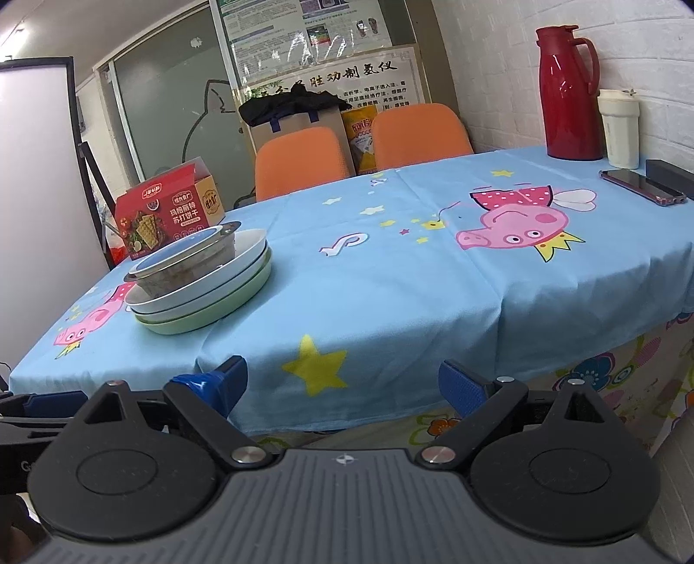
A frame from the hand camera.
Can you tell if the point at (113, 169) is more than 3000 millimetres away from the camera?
No.

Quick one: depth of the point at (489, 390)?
About 93 millimetres.

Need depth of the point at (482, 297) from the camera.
About 227 millimetres.

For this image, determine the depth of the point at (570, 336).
About 212 millimetres.

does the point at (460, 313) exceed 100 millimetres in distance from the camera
Yes.

